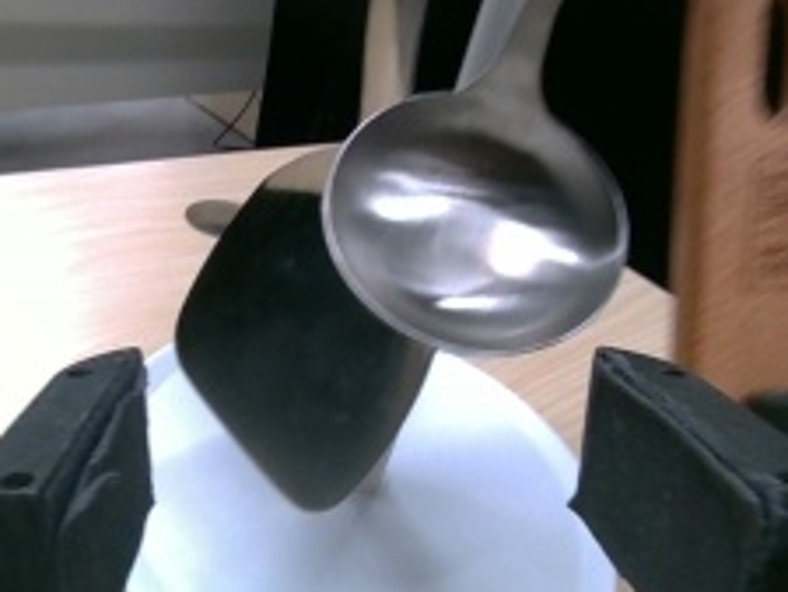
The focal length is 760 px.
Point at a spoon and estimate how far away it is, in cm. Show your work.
Pixel: (478, 229)
Edge pixels: (333, 174), (576, 137)
Size in the image = √((576 - 333)² + (174 - 137)²) = 246 px
True size ≈ 6.2 cm
Distance from the camera = focal length · true size / size in the image = 760 · 6.2 / 246 = 19.2 cm
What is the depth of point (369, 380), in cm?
21.2
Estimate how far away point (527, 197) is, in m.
0.186
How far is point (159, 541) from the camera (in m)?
0.262
